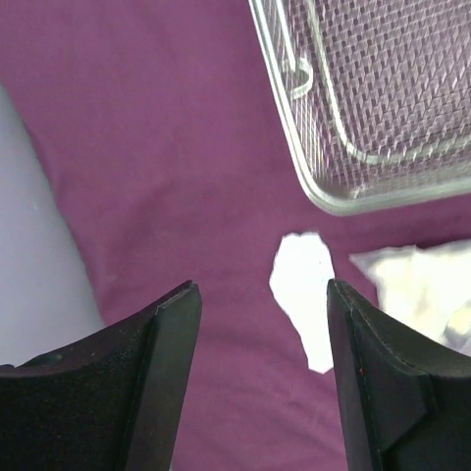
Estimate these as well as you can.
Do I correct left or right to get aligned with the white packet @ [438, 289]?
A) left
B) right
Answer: B
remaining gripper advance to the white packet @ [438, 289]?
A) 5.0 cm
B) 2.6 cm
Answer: A
